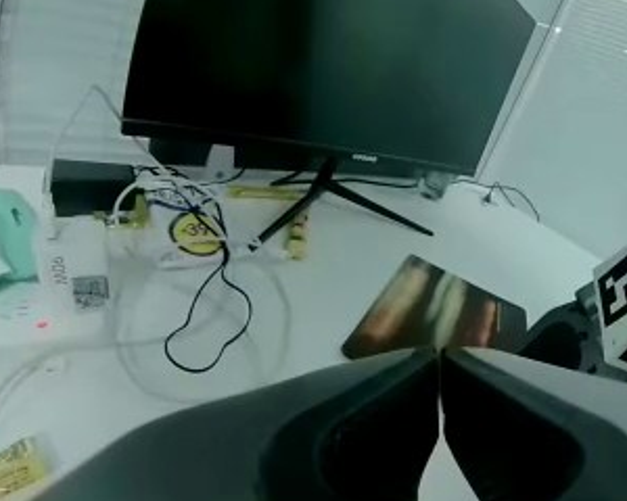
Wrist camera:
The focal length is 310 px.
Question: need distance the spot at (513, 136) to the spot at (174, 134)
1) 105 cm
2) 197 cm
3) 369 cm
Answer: 1

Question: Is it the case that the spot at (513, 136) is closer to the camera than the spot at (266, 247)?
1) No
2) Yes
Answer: 1

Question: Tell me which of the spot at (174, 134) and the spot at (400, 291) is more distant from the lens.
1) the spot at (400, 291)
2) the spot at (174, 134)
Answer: 1

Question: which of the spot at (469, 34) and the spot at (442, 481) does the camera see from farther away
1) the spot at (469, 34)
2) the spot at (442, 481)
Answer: 1

